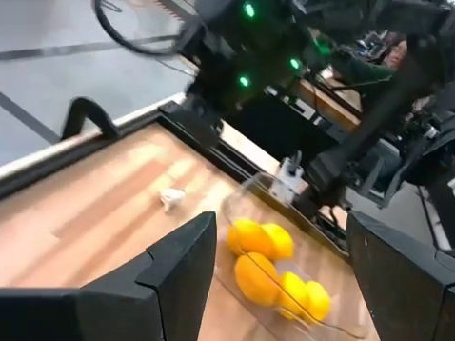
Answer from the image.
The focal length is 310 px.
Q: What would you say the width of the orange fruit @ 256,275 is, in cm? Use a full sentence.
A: The width of the orange fruit @ 256,275 is 5.9 centimeters.
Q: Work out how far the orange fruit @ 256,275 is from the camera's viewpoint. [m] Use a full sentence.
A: Seen from the camera, the orange fruit @ 256,275 lies at a depth of 0.437 meters.
